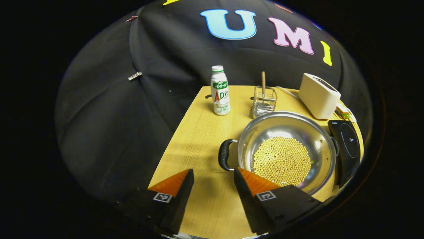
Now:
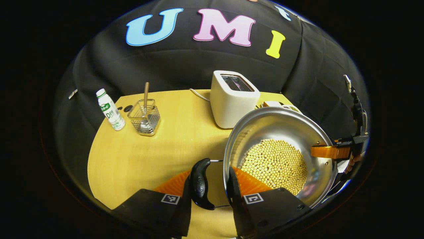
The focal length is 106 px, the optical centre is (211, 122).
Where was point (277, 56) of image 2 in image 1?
[330, 64]
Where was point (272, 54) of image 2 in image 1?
[327, 62]
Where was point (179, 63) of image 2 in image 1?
[265, 62]
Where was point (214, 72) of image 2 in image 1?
[306, 74]
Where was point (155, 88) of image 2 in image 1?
[240, 82]
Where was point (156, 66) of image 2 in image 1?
[245, 61]
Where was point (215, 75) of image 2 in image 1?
[309, 77]
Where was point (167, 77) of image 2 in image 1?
[254, 74]
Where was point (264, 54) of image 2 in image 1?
[322, 62]
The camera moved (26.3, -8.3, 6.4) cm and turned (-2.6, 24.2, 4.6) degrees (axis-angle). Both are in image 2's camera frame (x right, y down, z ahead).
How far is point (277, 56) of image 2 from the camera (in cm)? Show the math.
Match in image 1: (330, 64)
Lens distortion: too large to triangulate
Depth ≈ 57.0 cm
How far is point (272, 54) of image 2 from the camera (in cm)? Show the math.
Match in image 1: (327, 62)
Lens distortion: too large to triangulate
Depth ≈ 55.3 cm
